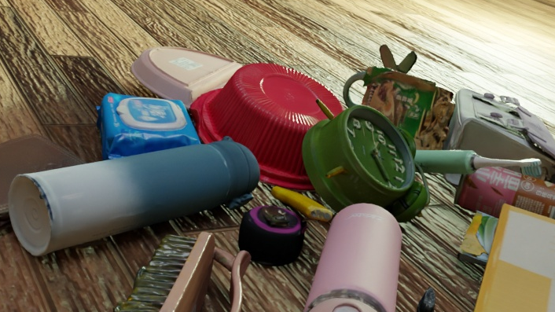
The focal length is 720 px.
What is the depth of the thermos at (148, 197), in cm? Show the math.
Opposite edges: (9, 218), (259, 173)
Physical size parallel to the image plane ~ 22.1 cm
Size in pixels = sqrt((259 - 9)**2 + (218 - 173)**2) = 254 px
Distance = focal length * physical size / size in pixels = 720 * 22.1 / 254 = 62.6 cm
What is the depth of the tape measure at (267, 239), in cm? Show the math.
Opposite edges: (238, 234), (304, 234)
Physical size parallel to the image plane ~ 5.8 cm
Size in pixels = 304 - 238 = 66 px
Distance = focal length * physical size / size in pixels = 720 * 5.8 / 66 = 63.3 cm
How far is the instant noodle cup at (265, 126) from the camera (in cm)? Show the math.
Opposite edges: (189, 109), (342, 106)
Physical size parallel to the image plane ~ 17.1 cm
Size in pixels = sqrt((342 - 189)**2 + (109 - 106)**2) = 153 px
Distance = focal length * physical size / size in pixels = 720 * 17.1 / 153 = 80.5 cm
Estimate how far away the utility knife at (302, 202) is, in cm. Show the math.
Opposite edges: (272, 187), (330, 220)
Physical size parallel to the image plane ~ 6.3 cm
Size in pixels = sqrt((330 - 272)**2 + (220 - 187)**2) = 67 px
Distance = focal length * physical size / size in pixels = 720 * 6.3 / 67 = 67.7 cm
